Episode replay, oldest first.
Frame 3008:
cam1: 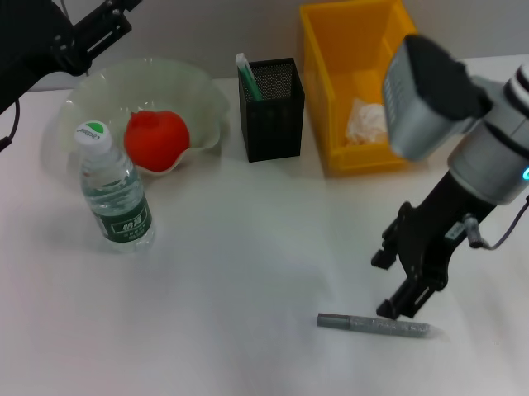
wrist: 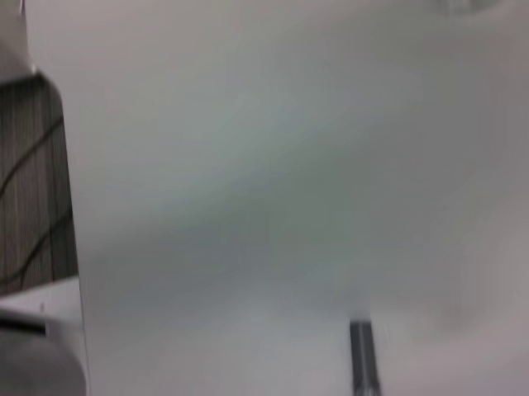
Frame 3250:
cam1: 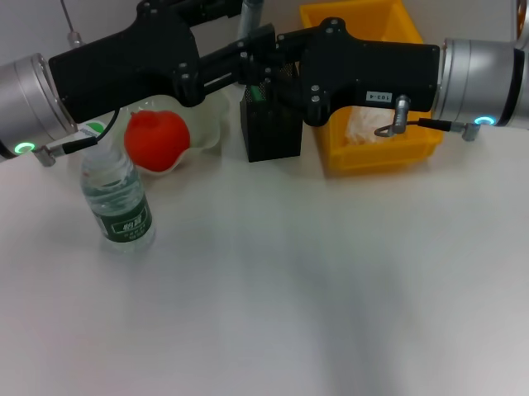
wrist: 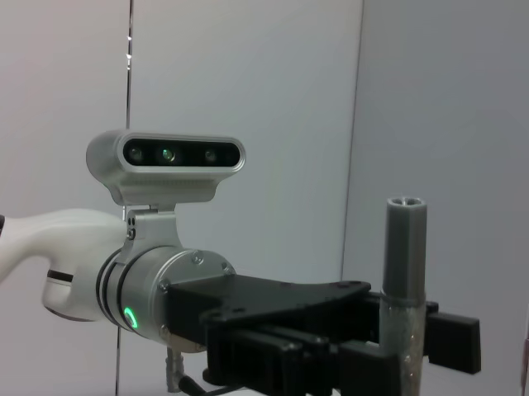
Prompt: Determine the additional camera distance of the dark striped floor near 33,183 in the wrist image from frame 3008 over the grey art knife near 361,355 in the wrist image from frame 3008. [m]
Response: by 0.972 metres

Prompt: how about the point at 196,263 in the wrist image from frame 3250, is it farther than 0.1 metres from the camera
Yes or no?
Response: Yes.

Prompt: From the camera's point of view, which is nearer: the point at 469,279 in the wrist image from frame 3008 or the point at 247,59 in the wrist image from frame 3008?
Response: The point at 469,279 in the wrist image from frame 3008, I think.

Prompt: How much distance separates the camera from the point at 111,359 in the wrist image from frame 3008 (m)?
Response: 0.289 metres or so.

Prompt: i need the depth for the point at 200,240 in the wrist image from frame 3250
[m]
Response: About 0.771 metres.

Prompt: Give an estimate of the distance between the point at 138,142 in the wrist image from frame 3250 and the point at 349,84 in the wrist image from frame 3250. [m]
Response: I get 0.630 metres.

